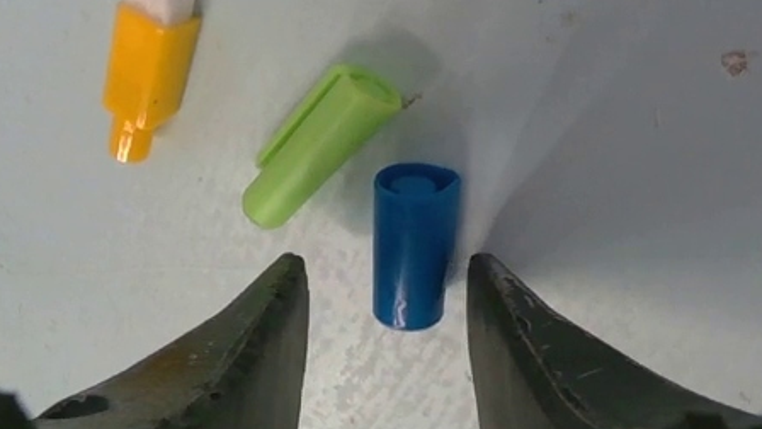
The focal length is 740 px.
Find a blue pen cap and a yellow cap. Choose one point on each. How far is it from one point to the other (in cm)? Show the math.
Blue pen cap: at (415, 188), depth ≈ 13.8 cm
Yellow cap: at (150, 60), depth ≈ 14.4 cm
Offset across the image ≈ 5.8 cm
Depth offset = 14.4 − 13.8 = 0.6 cm
Straight-line distance = √(offset across the image² + depth offset²) = √(5.8² + 0.6²) = 5.8 cm
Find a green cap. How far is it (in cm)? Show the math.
Position in the image: (349, 102)
Opposite edges: (288, 118), (337, 169)
Span in pixels = √((337 − 288)² + (169 − 118)²) = 71 px
Physical span ≈ 1.4 cm
Depth = focal length × physical span / span in pixels = 740 × 1.4 / 71 = 14.6 cm
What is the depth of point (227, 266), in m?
0.175
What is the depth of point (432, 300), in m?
0.145
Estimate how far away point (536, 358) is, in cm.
8.9
